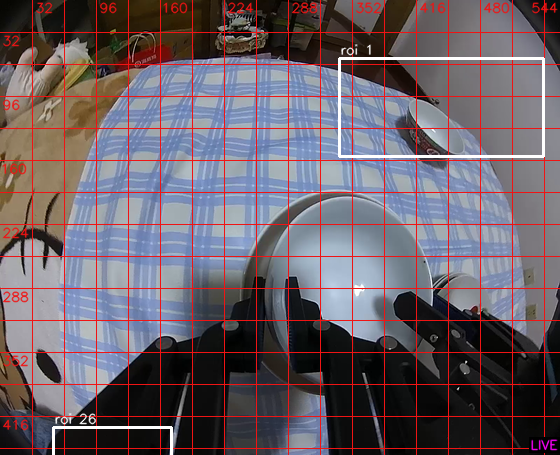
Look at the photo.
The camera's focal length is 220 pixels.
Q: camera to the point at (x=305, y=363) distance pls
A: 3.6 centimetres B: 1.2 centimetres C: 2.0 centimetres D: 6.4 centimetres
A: D: 6.4 centimetres
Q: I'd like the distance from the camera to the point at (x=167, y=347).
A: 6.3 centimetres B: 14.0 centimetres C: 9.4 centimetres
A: A: 6.3 centimetres
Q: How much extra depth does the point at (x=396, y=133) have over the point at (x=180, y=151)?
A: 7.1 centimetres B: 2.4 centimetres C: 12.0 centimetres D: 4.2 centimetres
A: A: 7.1 centimetres
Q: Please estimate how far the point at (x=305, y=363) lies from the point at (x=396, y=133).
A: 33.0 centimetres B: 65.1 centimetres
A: A: 33.0 centimetres
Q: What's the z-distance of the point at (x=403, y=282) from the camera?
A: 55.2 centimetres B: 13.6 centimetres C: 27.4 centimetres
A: B: 13.6 centimetres
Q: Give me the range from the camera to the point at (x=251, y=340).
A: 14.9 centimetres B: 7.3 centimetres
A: B: 7.3 centimetres
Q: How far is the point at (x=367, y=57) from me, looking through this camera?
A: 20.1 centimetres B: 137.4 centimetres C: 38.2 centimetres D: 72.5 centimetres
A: B: 137.4 centimetres
